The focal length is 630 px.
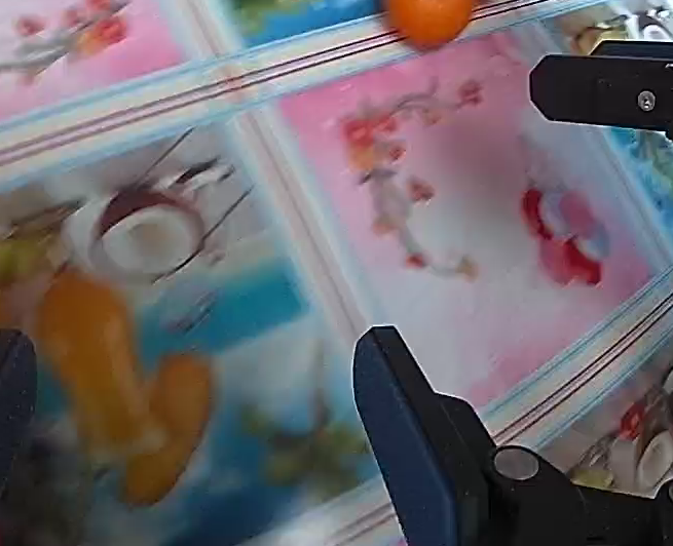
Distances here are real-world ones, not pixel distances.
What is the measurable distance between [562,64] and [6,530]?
201 millimetres

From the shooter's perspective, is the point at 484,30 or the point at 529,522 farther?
the point at 484,30

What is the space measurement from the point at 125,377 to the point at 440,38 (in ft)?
0.537

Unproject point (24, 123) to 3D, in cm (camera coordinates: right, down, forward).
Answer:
(-9.9, -4.7, 18.0)

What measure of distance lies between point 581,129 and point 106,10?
0.202 meters

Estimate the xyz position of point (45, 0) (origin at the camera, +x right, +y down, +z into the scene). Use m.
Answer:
(-0.102, -0.097, 0.193)

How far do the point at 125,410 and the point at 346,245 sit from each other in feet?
0.284

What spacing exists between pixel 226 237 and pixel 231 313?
0.95 inches

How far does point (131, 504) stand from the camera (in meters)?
0.164

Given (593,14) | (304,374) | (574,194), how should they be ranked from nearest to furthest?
(304,374) → (574,194) → (593,14)

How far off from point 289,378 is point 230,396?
19mm

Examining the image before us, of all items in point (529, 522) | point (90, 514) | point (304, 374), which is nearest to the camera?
point (529, 522)

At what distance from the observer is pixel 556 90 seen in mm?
167

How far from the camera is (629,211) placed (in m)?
0.255

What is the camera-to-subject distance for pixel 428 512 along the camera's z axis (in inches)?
3.30

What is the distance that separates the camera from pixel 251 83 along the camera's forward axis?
0.211m

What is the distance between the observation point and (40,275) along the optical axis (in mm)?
171

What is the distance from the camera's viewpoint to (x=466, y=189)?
229 millimetres

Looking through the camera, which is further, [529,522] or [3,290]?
[3,290]

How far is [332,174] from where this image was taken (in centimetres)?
21.2

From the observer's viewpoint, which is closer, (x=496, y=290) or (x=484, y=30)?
(x=496, y=290)

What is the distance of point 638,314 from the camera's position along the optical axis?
23.9 centimetres

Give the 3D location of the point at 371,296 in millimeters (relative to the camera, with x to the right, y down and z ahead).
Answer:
(11, 8, 205)
